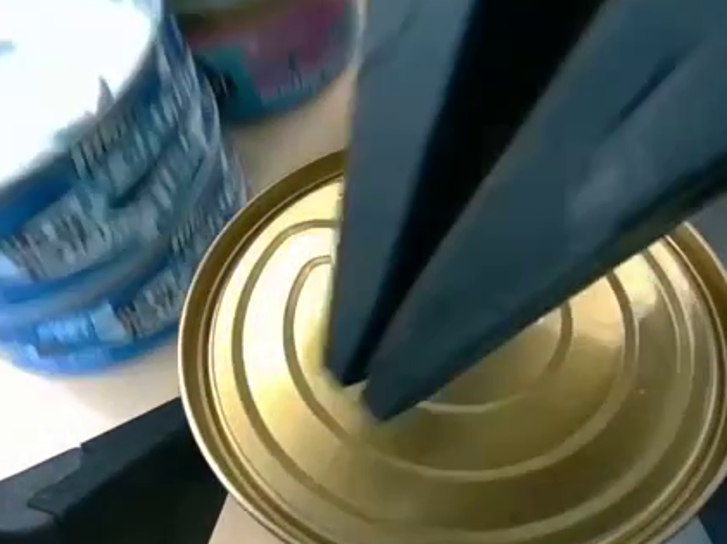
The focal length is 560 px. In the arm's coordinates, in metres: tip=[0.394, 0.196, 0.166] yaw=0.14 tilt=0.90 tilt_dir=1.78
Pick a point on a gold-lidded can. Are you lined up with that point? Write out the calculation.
Gold-lidded can: pixel (605, 437)
Where the gripper would land if lowered vertically: (455, 400)
Gap right in the picture: about 0.020 m
Gap up in the picture: about -0.017 m
Picture right, in the arm's axes = (cos(yaw), sin(yaw)) = (cos(0.14), sin(0.14)) = (0.990, 0.140)
Picture up, in the arm's axes = (-sin(yaw), cos(yaw)) = (-0.140, 0.990)
Move = gap right * picture right + gap up * picture up = 0.020 * (0.990, 0.140) + (-0.017) * (-0.140, 0.990) = (0.022, -0.014) m
Goal = tip + move = (0.394, 0.196) + (0.022, -0.014) = (0.416, 0.182) m
Distance to move = sqrt(0.022^2 + (-0.014)^2) = 0.026 m
Lined up (within 0.02 m)? 0.026 >= 0.02, so no
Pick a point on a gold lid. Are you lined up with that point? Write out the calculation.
Gold lid: pixel (417, 425)
Where the gripper would land if lowered vertically: (455, 400)
Gap right in the picture: about -0.005 m
Gap up in the picture: about -0.015 m
Picture right, in the arm's axes = (cos(yaw), sin(yaw)) = (cos(0.14), sin(0.14)) = (0.990, 0.140)
Picture up, in the arm's axes = (-sin(yaw), cos(yaw)) = (-0.140, 0.990)
Move = gap right * picture right + gap up * picture up = -0.005 * (0.990, 0.140) + (-0.015) * (-0.140, 0.990) = (-0.003, -0.016) m
Goal = tip + move = (0.394, 0.196) + (-0.003, -0.016) = (0.391, 0.180) m
Distance to move = sqrt((-0.003)^2 + (-0.016)^2) = 0.016 m
Lined up (within 0.02 m)? 0.016 < 0.02, so yes
